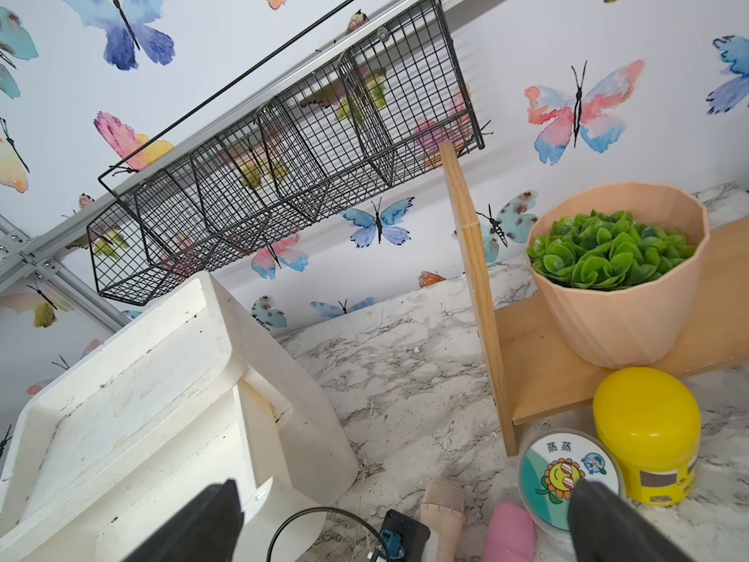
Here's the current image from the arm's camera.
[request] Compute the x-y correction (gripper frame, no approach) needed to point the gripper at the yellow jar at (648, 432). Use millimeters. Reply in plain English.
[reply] The sideways and vertical offset from the gripper's axis to the yellow jar at (648, 432) is 193 mm right and 119 mm down.
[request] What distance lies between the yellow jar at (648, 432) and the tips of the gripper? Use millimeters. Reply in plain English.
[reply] Right now, the yellow jar at (648, 432) is 268 mm from the gripper tips.
